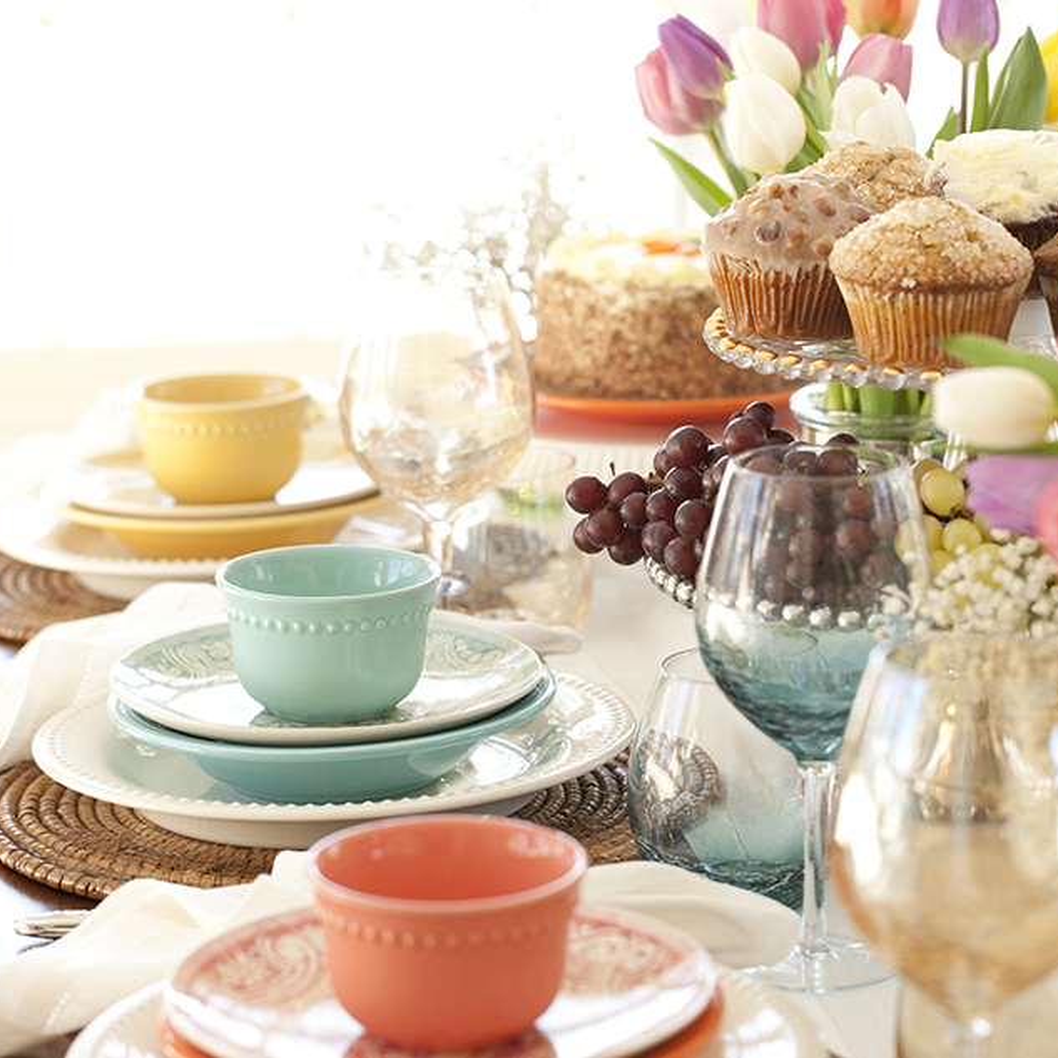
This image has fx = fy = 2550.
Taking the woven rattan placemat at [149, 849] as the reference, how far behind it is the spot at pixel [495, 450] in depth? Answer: around 13.5 inches
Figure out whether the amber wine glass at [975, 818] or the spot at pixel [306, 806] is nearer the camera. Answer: the amber wine glass at [975, 818]
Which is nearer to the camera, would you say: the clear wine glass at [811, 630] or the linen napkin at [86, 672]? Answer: the clear wine glass
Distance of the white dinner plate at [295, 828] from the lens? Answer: around 46.4 inches
